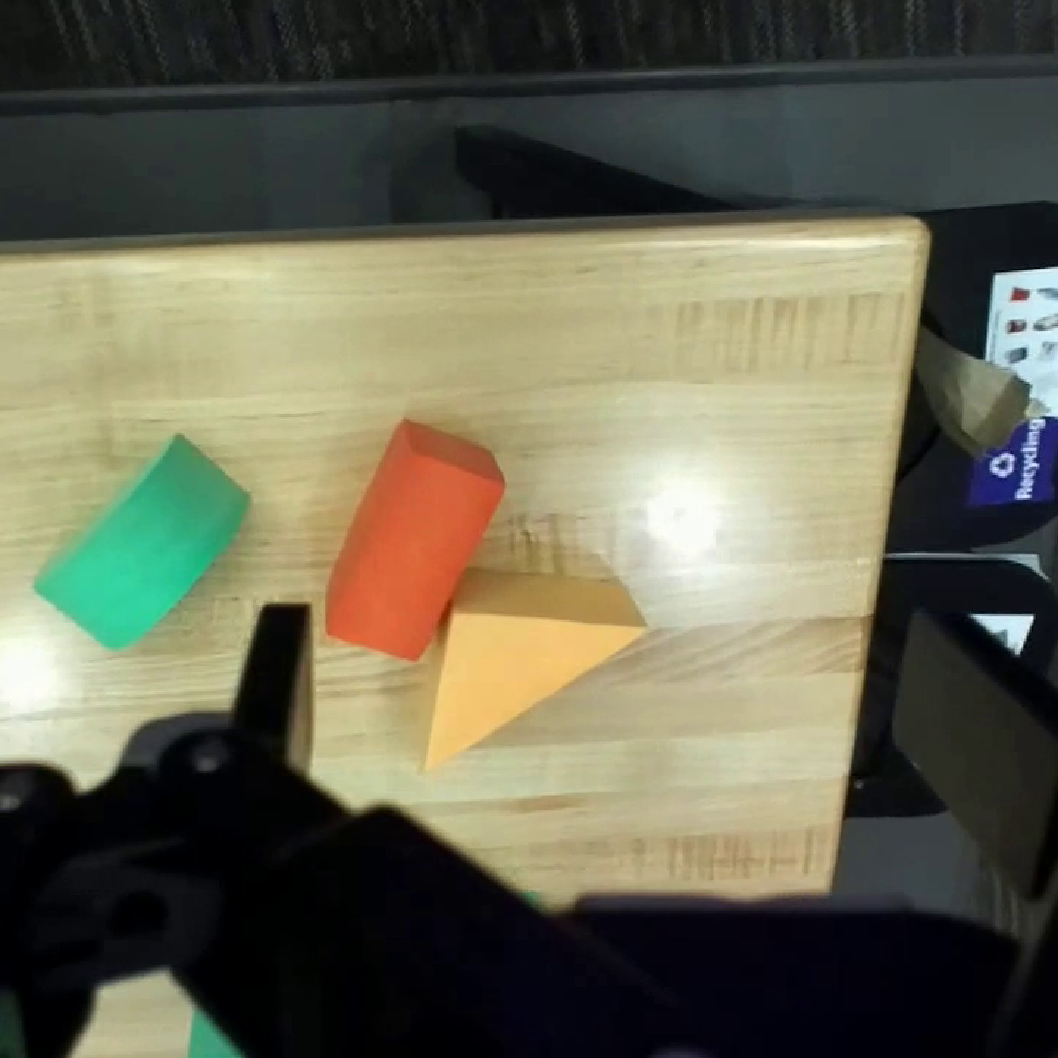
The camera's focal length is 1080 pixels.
Question: width of the green half-round block at (149, 541) in cm? Number only.
Answer: 3.9

Question: Estimate the real-world distance between the green half-round block at (149, 541) and the orange triangular block at (512, 667). Give it in cm. Number only.
Answer: 13.6

Question: What depth does the camera see the red block at (418, 545) at in cm? Number only.
Answer: 36.5

Question: Determine the length of the green half-round block at (149, 541). Give it in cm. Number only.
Answer: 7.5

